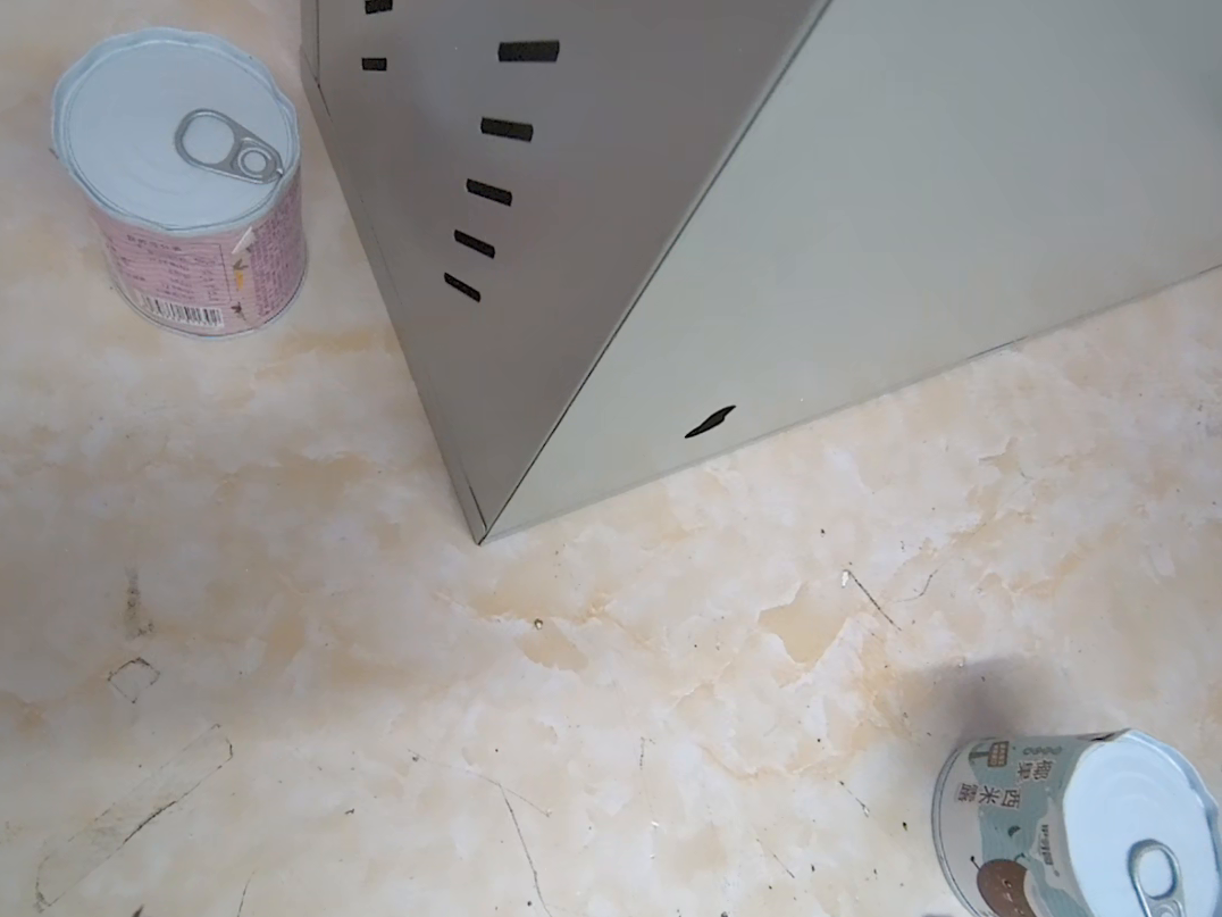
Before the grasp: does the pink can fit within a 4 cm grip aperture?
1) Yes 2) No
2
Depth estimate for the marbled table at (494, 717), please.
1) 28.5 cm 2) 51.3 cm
1
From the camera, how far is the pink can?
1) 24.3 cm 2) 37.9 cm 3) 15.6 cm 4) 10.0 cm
1
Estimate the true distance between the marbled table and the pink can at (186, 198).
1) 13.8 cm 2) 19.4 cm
2
